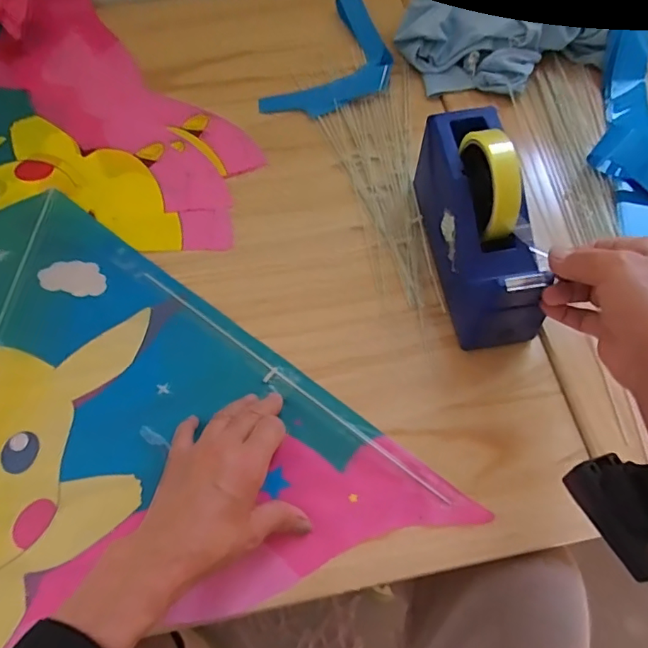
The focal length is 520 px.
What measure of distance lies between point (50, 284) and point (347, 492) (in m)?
0.357

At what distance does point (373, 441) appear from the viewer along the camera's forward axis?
441 mm

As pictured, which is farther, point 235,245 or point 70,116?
point 70,116

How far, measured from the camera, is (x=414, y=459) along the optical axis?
0.433 m

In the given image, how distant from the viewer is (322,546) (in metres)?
0.410

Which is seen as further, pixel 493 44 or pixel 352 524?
pixel 493 44

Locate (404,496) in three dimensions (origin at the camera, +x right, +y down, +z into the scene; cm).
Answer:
(6.7, 14.3, 42.2)

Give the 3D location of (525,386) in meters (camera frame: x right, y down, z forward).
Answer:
(0.179, 0.056, 0.456)

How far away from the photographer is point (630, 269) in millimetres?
313

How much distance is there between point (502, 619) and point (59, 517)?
36.0 centimetres

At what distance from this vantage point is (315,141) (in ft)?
1.971

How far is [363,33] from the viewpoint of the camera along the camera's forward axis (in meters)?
0.655

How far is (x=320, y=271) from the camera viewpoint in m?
0.528

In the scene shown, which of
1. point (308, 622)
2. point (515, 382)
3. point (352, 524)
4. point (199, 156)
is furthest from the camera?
point (308, 622)

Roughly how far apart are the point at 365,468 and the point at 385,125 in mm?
388

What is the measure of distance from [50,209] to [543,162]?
0.532 metres

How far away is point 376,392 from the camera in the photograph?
46.8 centimetres

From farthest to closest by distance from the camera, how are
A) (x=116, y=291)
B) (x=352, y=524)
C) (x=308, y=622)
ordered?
(x=308, y=622) → (x=116, y=291) → (x=352, y=524)

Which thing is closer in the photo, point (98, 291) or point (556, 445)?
point (556, 445)

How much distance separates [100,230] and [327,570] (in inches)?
16.05

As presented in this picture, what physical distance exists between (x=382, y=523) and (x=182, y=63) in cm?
58.5

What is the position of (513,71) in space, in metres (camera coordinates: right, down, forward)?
(0.216, -0.285, 0.605)

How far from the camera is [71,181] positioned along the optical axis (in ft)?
1.923
